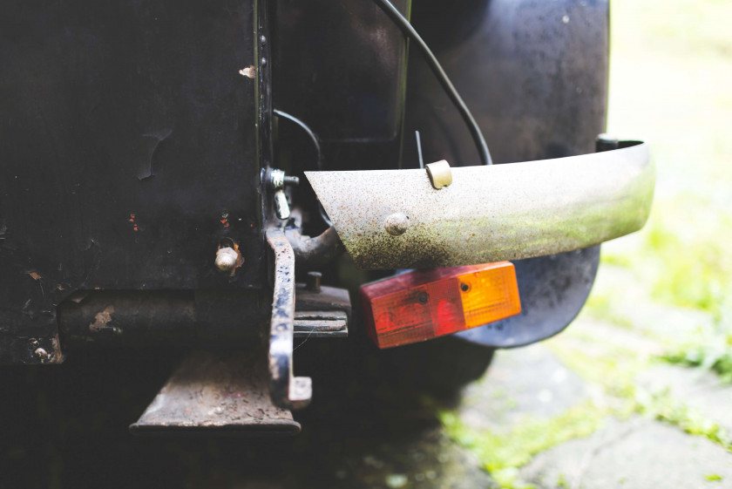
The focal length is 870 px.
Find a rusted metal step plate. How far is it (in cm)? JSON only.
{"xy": [217, 398], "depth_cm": 101.5}
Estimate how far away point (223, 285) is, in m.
0.973
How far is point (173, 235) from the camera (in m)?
0.957
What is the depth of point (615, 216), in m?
1.061
